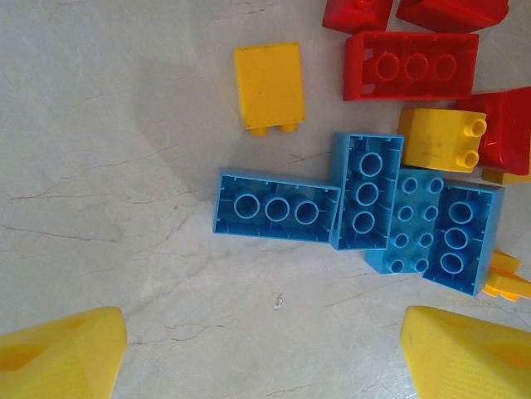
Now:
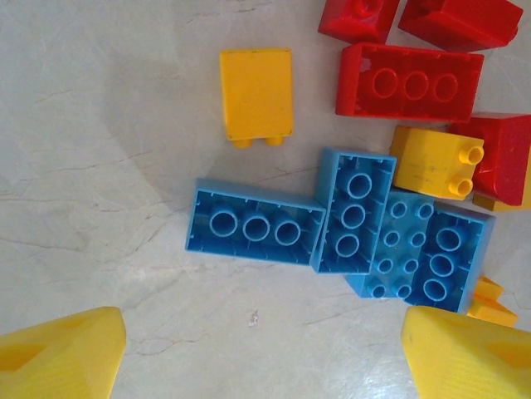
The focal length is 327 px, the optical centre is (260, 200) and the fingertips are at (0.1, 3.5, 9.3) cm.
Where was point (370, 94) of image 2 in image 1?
[374, 78]
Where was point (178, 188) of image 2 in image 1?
[202, 178]
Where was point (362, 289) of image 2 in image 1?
[381, 264]
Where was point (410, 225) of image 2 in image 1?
[422, 200]
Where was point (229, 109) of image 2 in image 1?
[246, 100]
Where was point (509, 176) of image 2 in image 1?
[514, 147]
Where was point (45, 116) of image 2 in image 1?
[82, 119]
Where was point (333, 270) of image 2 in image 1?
[351, 247]
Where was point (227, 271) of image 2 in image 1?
[251, 256]
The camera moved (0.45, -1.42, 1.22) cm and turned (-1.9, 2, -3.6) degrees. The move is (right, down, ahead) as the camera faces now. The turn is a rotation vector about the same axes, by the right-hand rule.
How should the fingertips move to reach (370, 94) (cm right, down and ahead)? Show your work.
In image 1: (374, 78)
Lens distortion: small
With the camera's turn undone = (374, 78) rotated by (1.9, -2, 3.6) degrees = (370, 74)
Parallax in y = 74 - 94 = -20 px
Pixels from centre = 74 - 200 = -126 px
Depth = (focal length * move down - pixels from centre * move ahead) / parallax = (327 * (-1.42) - (-126) * 1.22) / (-20) = (-464.34 - (-153.72)) / (-20) = -310.62 / (-20) = 15.5 cm
Right of the camera = (x - centre x) * depth / focal length = (370 - 260) * 15.5 / 327 = 5.2 cm
Down from the camera = (y - centre y) * depth / focal length = (94 - 200) * 15.5 / 327 = -5.0 cm
From the fingertips = (right, down, depth) - fingertips = (5.2, -5.0, 15.5) - (0.1, 3.5, 9.3) = (5.1, -8.5, 6.2) cm
Would the fingertips close on that exact spot? no
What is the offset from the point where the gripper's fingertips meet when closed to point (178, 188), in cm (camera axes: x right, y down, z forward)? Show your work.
In image 1: (202, 178)
Lens distortion: small
With the camera's turn undone = (202, 178) rotated by (1.9, -2, 3.6) degrees = (192, 163)
Parallax in y = 163 - 188 = -25 px
Pixels from centre = 163 - 200 = -37 px
Depth = (focal length * move down - pixels from centre * move ahead) / parallax = (327 * (-1.42) - (-37) * 1.22) / (-25) = (-464.34 - (-45.14)) / (-25) = -419.2 / (-25) = 16.8 cm
Right of the camera = (x - centre x) * depth / focal length = (178 - 260) * 16.8 / 327 = -4.2 cm
Down from the camera = (y - centre y) * depth / focal length = (188 - 200) * 16.8 / 327 = -0.6 cm
From the fingertips = (right, down, depth) - fingertips = (-4.2, -0.6, 16.8) - (0.1, 3.5, 9.3) = (-4.3, -4.1, 7.5) cm
Would the fingertips close on that exact spot? no
